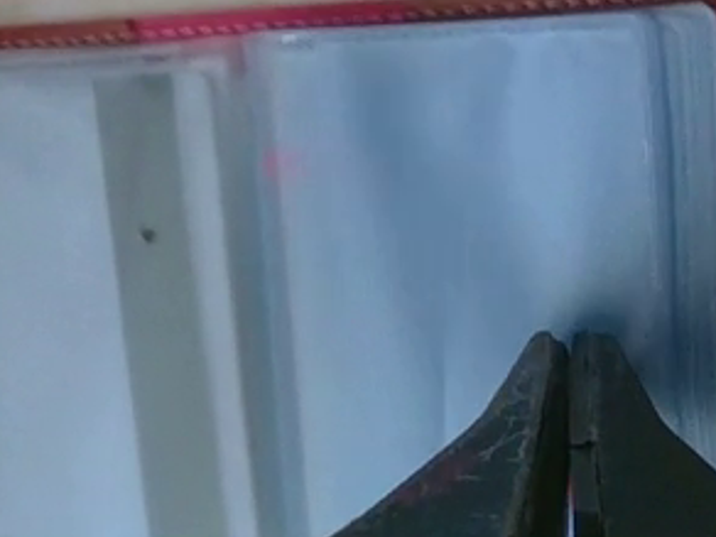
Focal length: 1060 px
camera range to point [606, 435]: 101 mm.
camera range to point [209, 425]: 175 mm.
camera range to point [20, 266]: 183 mm.
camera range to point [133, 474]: 182 mm.
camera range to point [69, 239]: 179 mm.
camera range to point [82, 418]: 183 mm.
